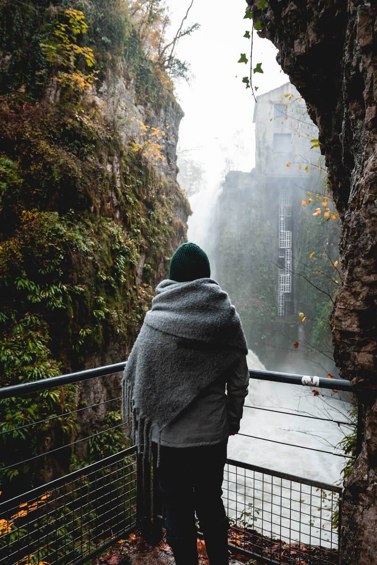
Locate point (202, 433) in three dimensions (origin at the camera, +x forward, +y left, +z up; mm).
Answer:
(1466, -62, -658)

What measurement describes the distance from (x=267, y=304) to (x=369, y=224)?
2300cm

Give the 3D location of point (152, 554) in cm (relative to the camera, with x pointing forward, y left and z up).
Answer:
(224, 24, -180)

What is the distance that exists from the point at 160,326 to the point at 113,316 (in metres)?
5.34

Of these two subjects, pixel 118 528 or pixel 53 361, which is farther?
pixel 53 361

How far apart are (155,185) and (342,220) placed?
915 cm

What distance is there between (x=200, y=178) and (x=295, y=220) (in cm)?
1530

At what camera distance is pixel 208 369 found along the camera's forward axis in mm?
1487

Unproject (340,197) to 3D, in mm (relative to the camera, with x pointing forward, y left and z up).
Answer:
(2414, -1087, 608)

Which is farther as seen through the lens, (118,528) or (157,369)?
(118,528)

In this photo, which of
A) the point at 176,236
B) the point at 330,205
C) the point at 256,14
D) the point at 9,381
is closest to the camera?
the point at 256,14

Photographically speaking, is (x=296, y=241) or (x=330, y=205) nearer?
(x=330, y=205)

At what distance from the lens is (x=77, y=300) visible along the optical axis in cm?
596

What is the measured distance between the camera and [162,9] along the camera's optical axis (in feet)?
38.3

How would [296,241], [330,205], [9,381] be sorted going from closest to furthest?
[9,381], [330,205], [296,241]

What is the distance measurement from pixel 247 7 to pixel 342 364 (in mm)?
2872

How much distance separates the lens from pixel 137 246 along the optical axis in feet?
27.8

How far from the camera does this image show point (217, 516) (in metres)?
1.58

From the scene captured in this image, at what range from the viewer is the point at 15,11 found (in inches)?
282

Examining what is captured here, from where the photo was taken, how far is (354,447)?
359 centimetres

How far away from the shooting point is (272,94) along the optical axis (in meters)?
25.5

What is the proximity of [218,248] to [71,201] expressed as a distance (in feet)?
68.3

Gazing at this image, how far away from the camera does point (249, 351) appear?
1959 cm
